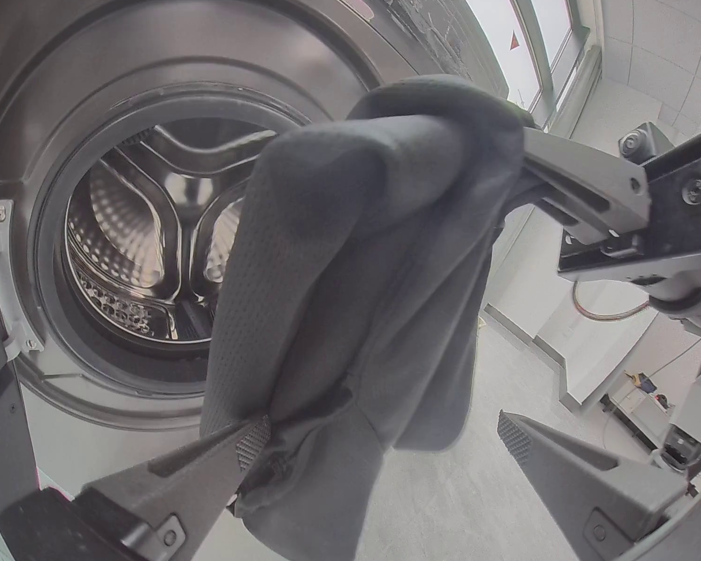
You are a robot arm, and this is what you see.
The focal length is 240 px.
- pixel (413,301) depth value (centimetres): 7.3
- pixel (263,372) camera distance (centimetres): 7.9
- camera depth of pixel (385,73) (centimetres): 17.4
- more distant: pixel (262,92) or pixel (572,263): pixel (262,92)
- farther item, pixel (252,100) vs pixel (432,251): pixel (252,100)
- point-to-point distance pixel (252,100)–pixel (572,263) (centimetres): 23.6
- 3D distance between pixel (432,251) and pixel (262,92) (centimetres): 17.0
